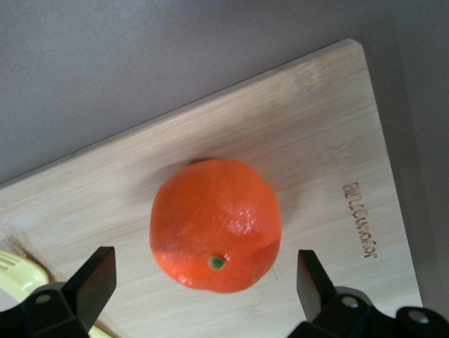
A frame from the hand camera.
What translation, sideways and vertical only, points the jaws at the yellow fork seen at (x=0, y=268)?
Left: 0.159 metres, down: 0.033 metres
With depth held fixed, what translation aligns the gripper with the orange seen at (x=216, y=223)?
Right: 0.006 metres, up: 0.029 metres
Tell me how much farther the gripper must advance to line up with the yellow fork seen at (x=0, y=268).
Around 0.063 metres
